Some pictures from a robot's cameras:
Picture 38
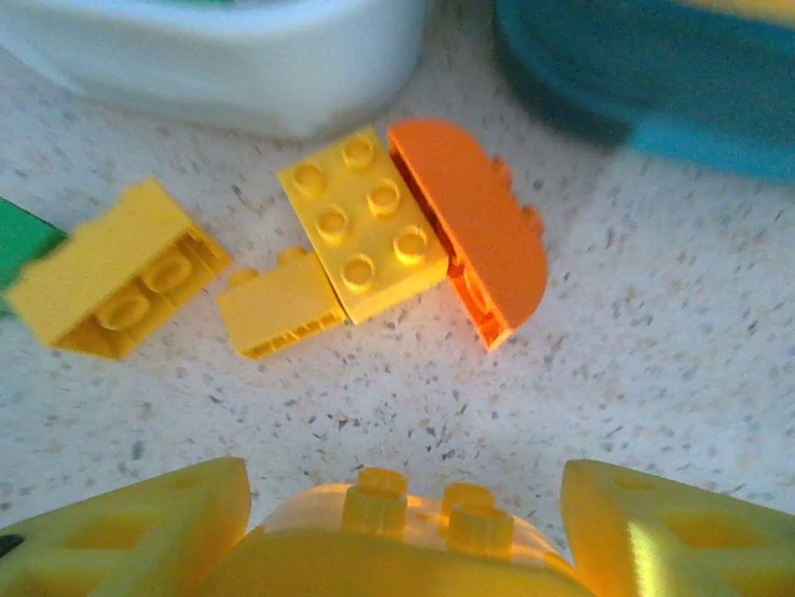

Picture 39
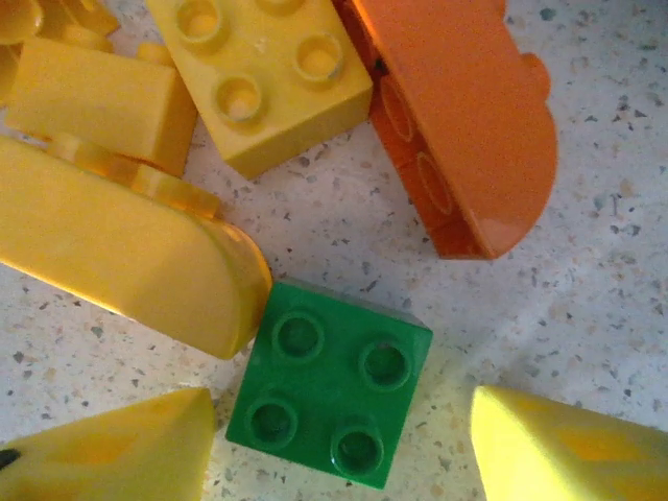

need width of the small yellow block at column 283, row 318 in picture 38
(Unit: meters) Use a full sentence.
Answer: The physical width of the small yellow block at column 283, row 318 in picture 38 comes out to 0.032m.
